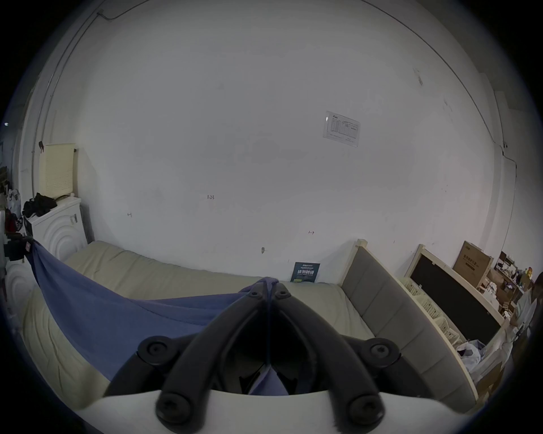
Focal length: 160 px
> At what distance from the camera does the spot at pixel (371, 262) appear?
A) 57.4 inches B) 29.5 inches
B
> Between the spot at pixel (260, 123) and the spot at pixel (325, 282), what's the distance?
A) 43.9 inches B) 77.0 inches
A
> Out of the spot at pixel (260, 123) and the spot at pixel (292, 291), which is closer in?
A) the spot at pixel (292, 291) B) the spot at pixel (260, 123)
B
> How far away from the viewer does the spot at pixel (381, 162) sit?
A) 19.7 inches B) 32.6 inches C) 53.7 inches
B
